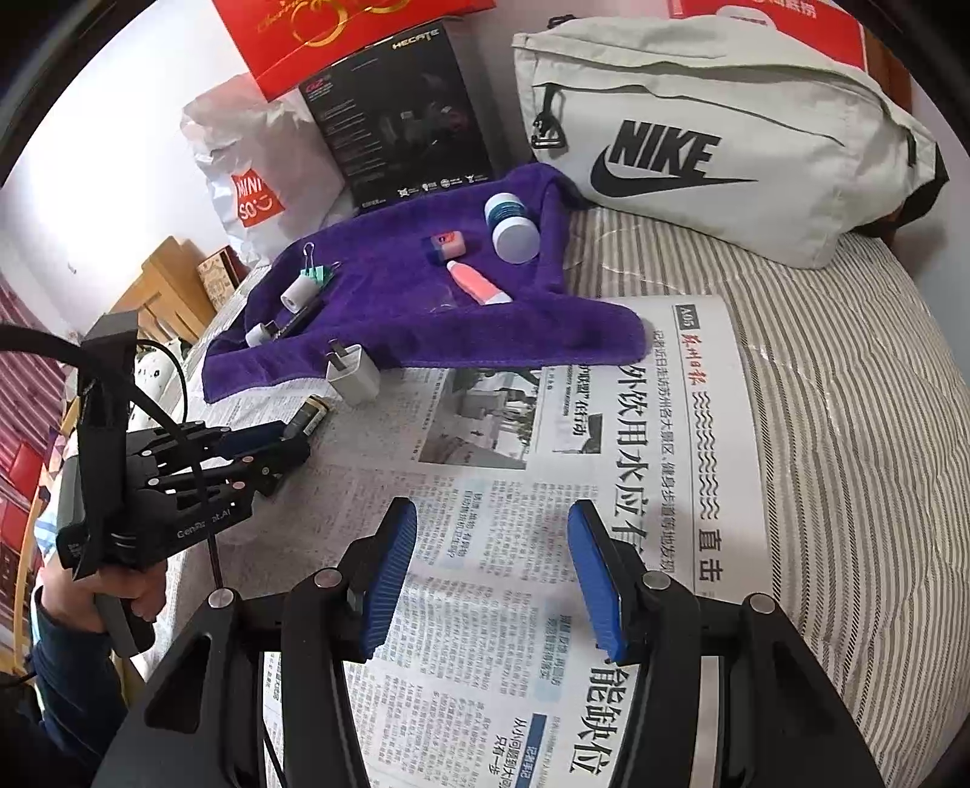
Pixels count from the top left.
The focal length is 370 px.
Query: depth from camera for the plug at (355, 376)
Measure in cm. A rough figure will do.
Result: 22 cm
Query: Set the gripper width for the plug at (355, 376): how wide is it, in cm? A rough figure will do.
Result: 3 cm
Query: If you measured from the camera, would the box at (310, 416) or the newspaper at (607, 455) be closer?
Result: the newspaper
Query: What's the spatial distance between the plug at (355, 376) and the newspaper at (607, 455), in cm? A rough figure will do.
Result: 16 cm
